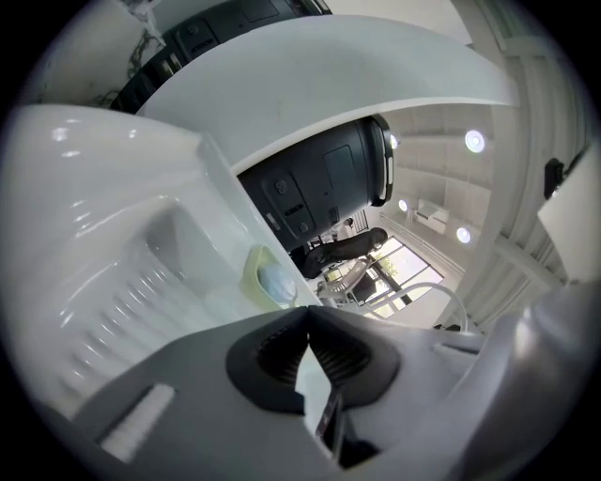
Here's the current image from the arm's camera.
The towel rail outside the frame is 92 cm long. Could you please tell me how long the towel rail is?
92 cm
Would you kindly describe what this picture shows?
A wide, round fisheye view shows a gripper near a glossy white ridged basin and a small yellow-green dish holding a pale item, with a bright room behind.
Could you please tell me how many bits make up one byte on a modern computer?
Eight
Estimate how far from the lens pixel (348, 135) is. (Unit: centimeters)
44.9
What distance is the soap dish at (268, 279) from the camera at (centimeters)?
17.7
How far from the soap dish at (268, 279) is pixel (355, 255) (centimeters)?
113.6
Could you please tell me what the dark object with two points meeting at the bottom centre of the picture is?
The gripper's jaws
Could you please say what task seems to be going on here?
Reaching toward items at a basin
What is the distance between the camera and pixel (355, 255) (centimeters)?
118.8
